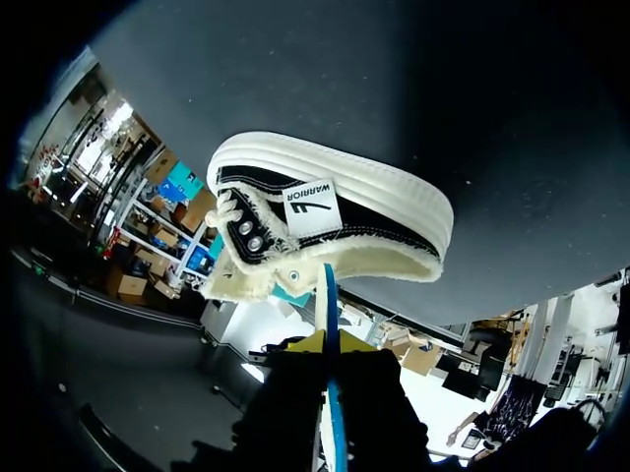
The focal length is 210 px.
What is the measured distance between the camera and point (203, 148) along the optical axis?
24.3 cm

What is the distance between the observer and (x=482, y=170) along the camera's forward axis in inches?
3.33

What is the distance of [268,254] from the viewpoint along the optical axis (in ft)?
0.394

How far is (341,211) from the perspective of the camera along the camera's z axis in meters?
0.123

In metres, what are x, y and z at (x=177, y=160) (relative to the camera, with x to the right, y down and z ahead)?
(-0.964, -0.579, 0.966)

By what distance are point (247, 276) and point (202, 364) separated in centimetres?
390.2

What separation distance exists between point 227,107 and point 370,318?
1506 mm

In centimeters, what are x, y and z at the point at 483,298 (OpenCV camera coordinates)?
(21.5, 6.5, 22.3)

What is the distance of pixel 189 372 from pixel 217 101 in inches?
143.96

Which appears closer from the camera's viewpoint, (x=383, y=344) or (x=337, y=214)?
(x=337, y=214)

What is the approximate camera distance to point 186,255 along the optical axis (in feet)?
7.648

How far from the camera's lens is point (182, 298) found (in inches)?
115.05

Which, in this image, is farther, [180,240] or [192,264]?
[192,264]

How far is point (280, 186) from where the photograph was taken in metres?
0.136

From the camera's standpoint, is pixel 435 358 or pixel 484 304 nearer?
pixel 484 304

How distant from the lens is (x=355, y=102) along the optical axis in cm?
9.2

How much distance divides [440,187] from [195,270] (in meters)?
3.221
